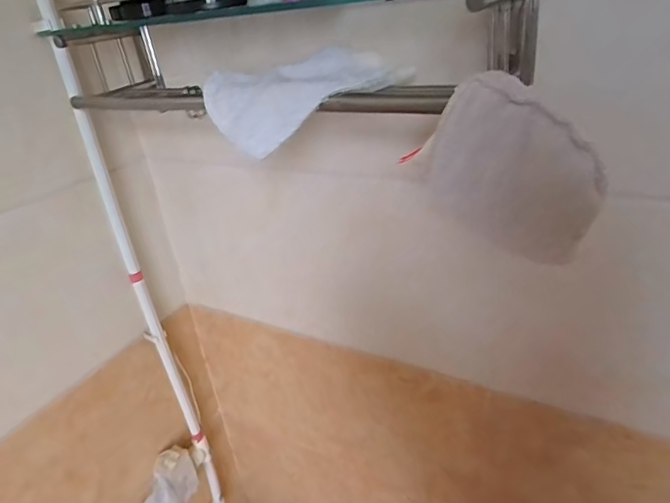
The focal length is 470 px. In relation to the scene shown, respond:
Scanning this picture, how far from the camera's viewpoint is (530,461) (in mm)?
714

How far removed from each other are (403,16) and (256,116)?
19.2 centimetres

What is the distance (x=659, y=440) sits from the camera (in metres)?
0.582

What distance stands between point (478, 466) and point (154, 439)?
633 millimetres

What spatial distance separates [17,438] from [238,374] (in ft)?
1.385

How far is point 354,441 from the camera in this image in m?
0.904

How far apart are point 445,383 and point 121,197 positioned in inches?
26.40

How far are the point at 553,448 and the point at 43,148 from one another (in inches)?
34.02

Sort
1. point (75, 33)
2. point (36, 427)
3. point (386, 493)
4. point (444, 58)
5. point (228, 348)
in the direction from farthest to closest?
point (228, 348), point (386, 493), point (36, 427), point (75, 33), point (444, 58)

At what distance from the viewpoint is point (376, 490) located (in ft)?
3.027

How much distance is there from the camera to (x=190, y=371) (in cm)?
108.5

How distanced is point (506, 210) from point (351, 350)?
0.453 meters

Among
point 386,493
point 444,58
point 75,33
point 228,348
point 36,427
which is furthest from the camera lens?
point 228,348

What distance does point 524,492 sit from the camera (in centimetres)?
75.2

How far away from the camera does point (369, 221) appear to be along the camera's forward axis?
0.670 m

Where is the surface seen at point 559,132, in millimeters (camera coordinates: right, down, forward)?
(170, -90, 359)

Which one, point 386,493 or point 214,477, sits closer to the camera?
point 386,493

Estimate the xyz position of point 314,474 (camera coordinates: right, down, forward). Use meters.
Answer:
(-0.044, 0.480, 1.024)

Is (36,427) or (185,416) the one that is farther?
(185,416)

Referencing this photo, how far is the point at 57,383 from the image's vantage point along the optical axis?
771mm

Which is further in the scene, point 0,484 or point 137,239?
point 137,239

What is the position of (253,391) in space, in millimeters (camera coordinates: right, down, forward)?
(-180, 309, 1048)

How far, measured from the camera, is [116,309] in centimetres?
83.2
